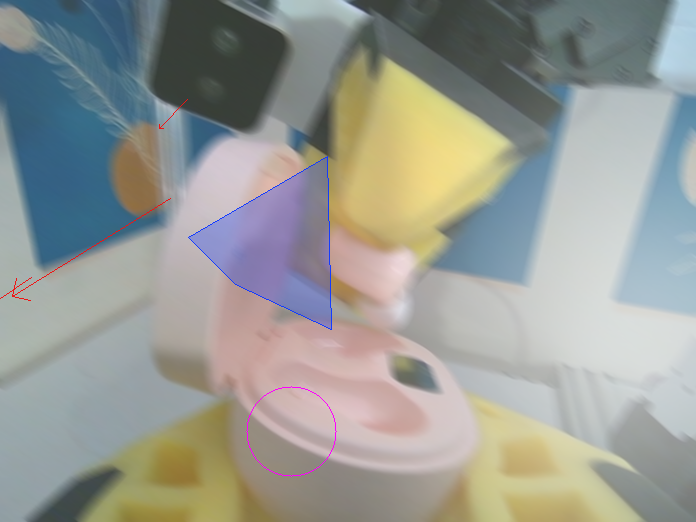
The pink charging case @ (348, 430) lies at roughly 56 millimetres from the camera.
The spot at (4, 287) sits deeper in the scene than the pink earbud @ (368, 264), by 474 millimetres.
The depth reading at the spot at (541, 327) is 689 millimetres.
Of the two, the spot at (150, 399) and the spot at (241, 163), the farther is the spot at (150, 399).
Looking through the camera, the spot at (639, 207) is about 592 millimetres away.
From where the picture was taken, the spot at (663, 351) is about 641 millimetres away.
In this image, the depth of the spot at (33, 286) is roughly 598 millimetres.
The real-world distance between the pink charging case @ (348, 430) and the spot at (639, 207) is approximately 679 millimetres.
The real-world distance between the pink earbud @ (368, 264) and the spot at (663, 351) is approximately 741 millimetres.
